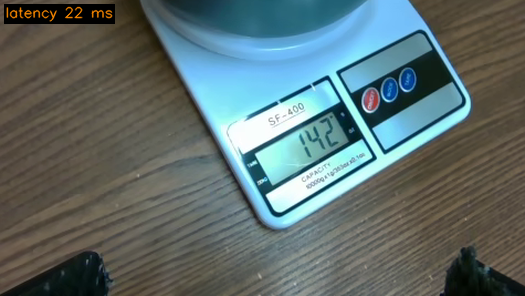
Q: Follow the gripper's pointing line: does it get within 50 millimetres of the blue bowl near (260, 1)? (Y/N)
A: N.
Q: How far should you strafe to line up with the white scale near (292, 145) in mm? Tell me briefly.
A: 6 millimetres to the right to line up with the white scale near (292, 145).
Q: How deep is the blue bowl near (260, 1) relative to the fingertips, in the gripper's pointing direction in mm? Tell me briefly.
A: Still 75 millimetres.
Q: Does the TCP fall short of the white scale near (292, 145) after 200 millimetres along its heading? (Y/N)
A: N.
